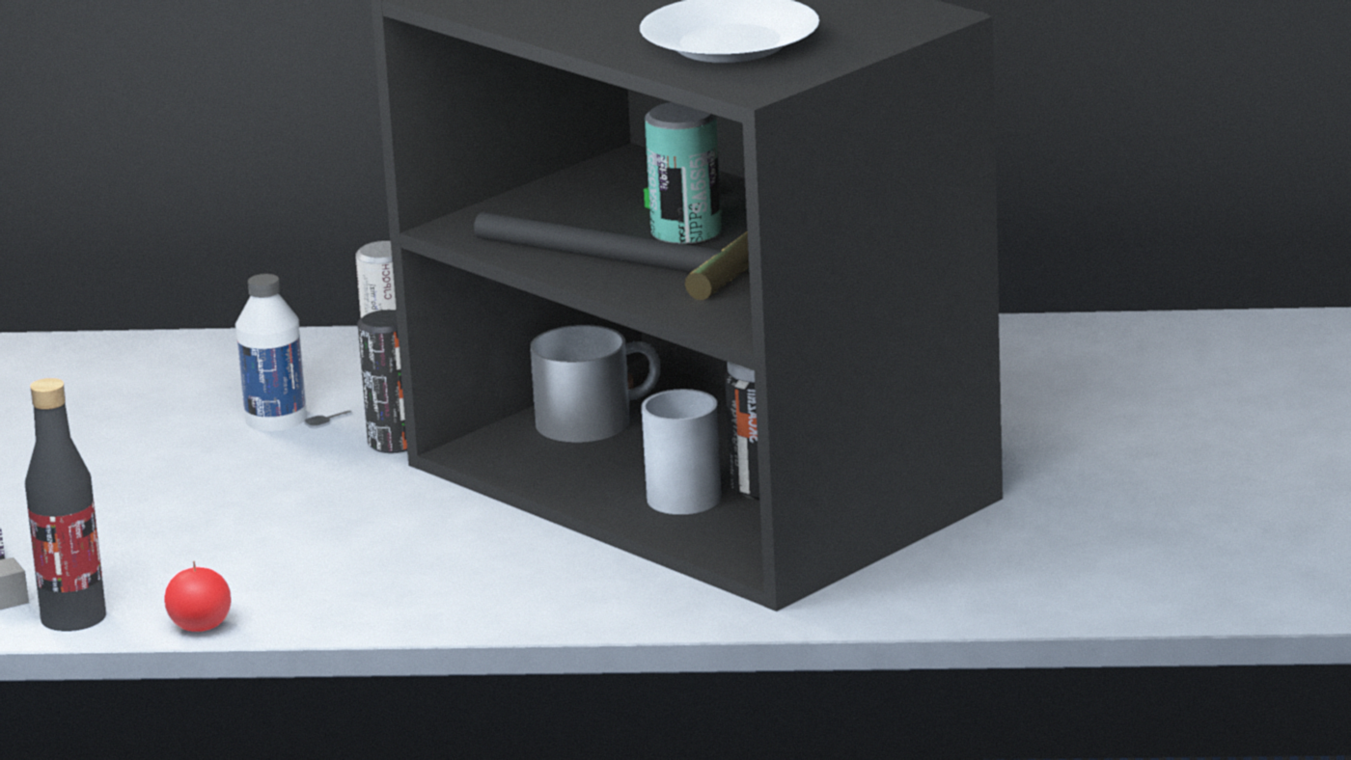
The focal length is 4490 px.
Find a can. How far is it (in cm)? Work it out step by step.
Pixel: (683, 174)
Edge pixels: (649, 175), (718, 171)
Span in the image = sqrt((718 - 649)^2 + (175 - 171)^2) = 69 px
Actual span: about 6.4 cm
Depth = focal length * actual span / span in the image = 4490 * 6.4 / 69 = 416.5 cm
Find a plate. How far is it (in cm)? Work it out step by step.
Pixel: (729, 28)
Edge pixels: (641, 31), (812, 31)
Span in the image = 812 - 641 = 171 px
Actual span: about 15.2 cm
Depth = focal length * actual span / span in the image = 4490 * 15.2 / 171 = 399.1 cm
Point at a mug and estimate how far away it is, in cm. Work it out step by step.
Pixel: (681, 451)
Edge pixels: (678, 390), (685, 513)
Span in the image = sqrt((685 - 678)^2 + (513 - 390)^2) = 123 px
Actual span: about 11.9 cm
Depth = focal length * actual span / span in the image = 4490 * 11.9 / 123 = 434.4 cm
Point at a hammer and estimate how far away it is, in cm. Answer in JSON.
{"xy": [625, 249], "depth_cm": 413.5}
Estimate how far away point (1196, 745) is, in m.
5.045
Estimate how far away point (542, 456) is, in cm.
432.6
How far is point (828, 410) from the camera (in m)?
4.007
